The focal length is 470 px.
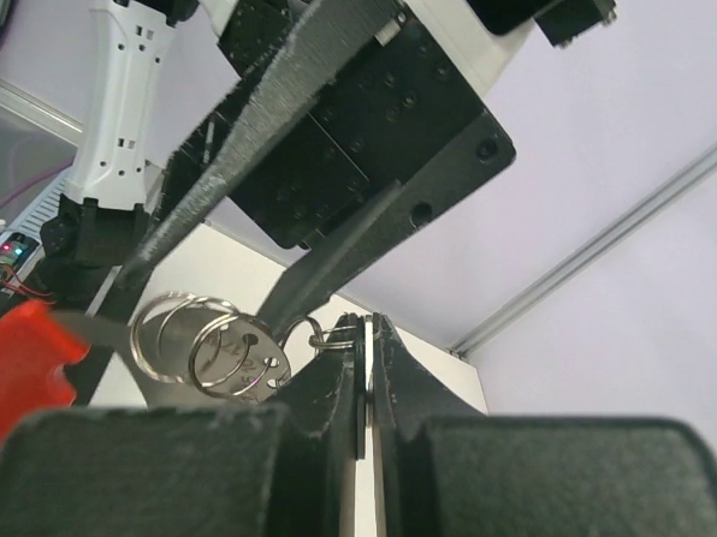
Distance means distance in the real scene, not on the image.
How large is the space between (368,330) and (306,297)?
26 mm

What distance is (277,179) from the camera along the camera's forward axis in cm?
19.3

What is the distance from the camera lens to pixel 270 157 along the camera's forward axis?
190 mm

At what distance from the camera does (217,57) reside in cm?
69.7

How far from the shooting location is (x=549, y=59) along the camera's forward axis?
71.1 centimetres

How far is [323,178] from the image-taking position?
0.19 metres

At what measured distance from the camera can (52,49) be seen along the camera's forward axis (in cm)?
67.9

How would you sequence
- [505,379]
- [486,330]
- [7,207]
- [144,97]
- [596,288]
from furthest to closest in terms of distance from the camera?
[486,330], [505,379], [596,288], [7,207], [144,97]

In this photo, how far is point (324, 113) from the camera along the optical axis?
0.18 metres

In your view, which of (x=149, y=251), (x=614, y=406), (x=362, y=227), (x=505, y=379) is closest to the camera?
(x=149, y=251)

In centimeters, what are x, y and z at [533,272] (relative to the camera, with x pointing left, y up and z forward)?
(-37.2, -0.8, 98.7)

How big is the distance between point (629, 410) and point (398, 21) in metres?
0.77

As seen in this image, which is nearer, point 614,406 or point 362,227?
point 362,227

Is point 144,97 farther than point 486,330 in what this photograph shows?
No

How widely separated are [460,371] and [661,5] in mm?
728

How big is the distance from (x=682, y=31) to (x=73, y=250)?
86.9 centimetres

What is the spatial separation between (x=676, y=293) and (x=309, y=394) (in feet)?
2.81

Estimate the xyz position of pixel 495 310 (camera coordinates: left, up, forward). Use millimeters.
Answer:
(-311, -96, 1060)

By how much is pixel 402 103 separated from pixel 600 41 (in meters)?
0.69

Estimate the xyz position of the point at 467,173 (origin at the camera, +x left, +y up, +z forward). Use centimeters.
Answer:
(-4.0, 3.5, 17.1)

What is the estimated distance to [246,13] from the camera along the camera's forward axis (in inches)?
11.41

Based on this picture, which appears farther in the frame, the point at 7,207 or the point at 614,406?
the point at 614,406

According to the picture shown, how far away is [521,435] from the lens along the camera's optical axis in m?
0.03
